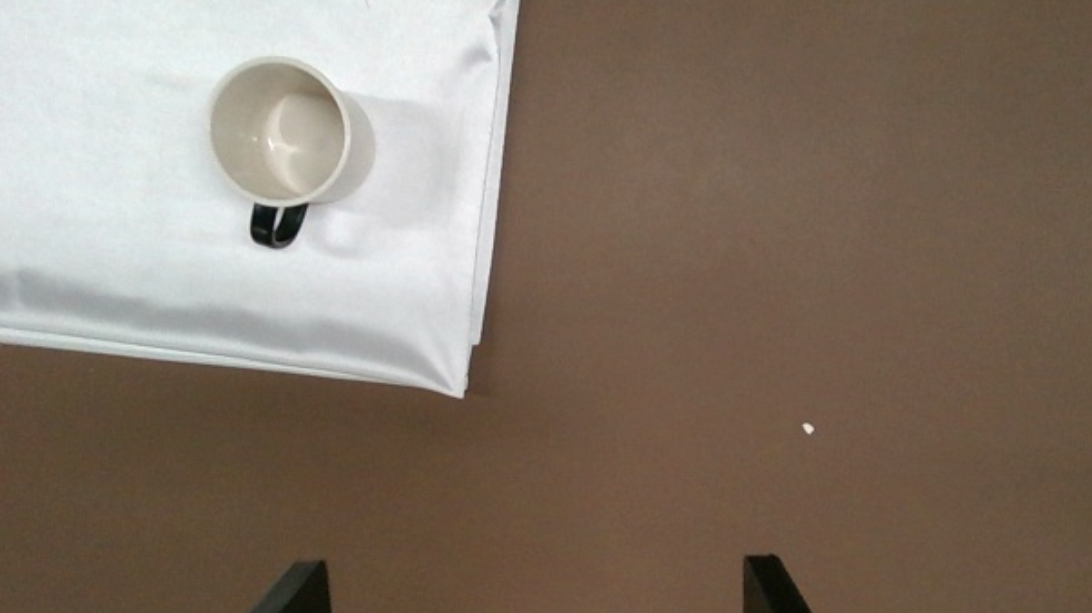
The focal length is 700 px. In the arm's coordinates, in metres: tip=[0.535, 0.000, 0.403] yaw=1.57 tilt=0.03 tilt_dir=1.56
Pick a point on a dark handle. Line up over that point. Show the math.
Dark handle: at (273, 229)
Going straight down, the gripper lands at: (553, 329)
Gap right in the picture ≈ -0.207 m
Gap up in the picture ≈ 0.084 m
Picture right, in the arm's axes = (cos(yaw), sin(yaw)) = (cos(1.57), sin(1.57)) = (0.001, 1.000)
Picture up, in the arm's axes = (-sin(yaw), cos(yaw)) = (-1.000, 0.001)
Move = gap right × picture right + gap up × picture up = -0.207 × (0.001, 1.000) + 0.084 × (-1.000, 0.001) = (-0.084, -0.207) m
Target = tip + move = (0.535, 0.000) + (-0.084, -0.207) = (0.451, -0.207) m
Length of the move = √((-0.084)² + (-0.207)²) = 0.223 m
Lined up before the move (within 0.02 m)? 0.223 ≥ 0.02, so no
